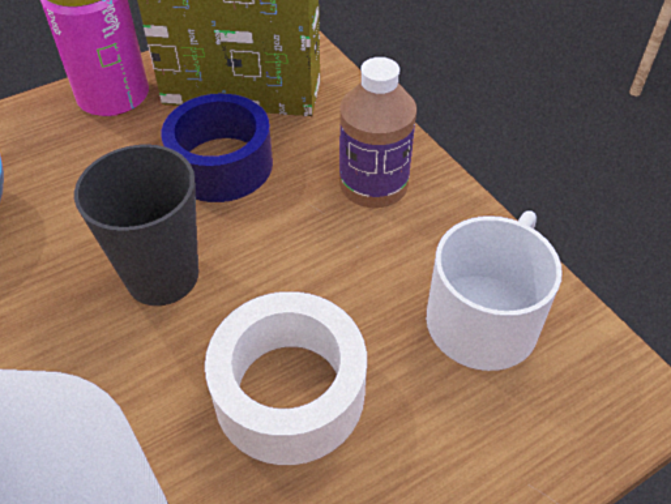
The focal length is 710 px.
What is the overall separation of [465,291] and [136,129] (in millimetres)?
371

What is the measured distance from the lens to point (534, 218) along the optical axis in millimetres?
556

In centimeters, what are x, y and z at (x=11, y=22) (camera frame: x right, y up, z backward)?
(-100.4, 70.8, -212.8)

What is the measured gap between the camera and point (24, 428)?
0.217 meters

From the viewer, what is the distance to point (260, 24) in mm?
643

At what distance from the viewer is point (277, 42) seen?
0.657 m

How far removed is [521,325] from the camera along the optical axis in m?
0.497

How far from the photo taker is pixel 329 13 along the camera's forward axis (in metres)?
2.152

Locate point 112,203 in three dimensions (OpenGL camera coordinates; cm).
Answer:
(-17.6, 3.9, -55.4)

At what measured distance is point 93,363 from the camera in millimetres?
546

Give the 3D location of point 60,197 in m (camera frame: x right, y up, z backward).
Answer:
(-0.257, 0.051, -0.654)

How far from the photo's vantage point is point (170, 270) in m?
0.542

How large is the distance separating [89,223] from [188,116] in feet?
0.673

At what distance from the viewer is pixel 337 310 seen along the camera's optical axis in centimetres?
51.9

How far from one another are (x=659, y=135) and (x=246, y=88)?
4.717 ft
